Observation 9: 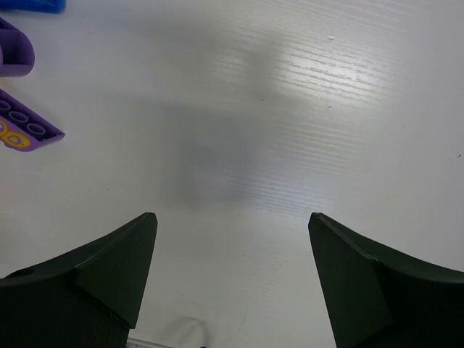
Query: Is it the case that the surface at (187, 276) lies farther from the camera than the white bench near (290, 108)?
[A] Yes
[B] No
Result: [A]
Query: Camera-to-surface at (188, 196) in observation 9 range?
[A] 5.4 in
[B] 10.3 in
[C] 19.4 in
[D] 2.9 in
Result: [B]
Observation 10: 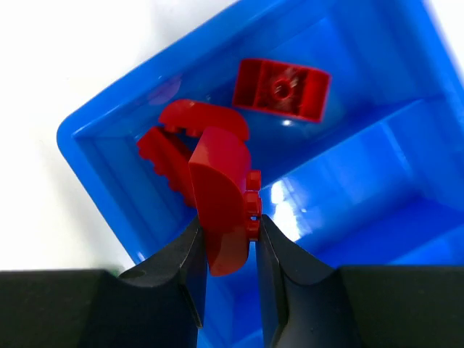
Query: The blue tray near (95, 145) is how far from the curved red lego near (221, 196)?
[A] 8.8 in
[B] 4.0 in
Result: [B]
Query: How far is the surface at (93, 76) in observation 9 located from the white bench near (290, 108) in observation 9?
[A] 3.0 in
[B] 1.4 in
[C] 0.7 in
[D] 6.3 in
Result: [D]
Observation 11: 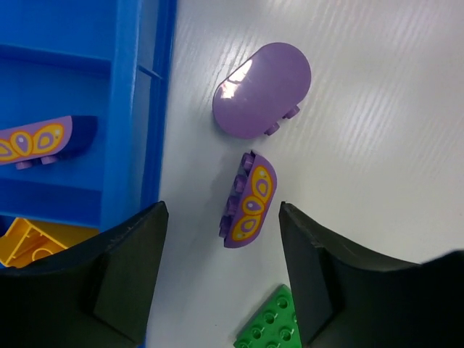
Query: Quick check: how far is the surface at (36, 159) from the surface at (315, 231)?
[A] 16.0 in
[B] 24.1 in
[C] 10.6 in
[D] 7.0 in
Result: [D]
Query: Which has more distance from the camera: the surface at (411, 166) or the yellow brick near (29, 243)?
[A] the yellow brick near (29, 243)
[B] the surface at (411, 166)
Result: [B]
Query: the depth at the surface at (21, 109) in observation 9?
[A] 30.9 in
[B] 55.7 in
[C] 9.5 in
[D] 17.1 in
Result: [C]
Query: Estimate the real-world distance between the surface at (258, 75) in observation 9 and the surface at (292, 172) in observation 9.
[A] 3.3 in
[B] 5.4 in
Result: [A]
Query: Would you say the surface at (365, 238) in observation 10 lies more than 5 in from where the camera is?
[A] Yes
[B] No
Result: [A]
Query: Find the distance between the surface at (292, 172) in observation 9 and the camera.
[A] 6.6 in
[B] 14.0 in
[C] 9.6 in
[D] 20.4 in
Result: [C]
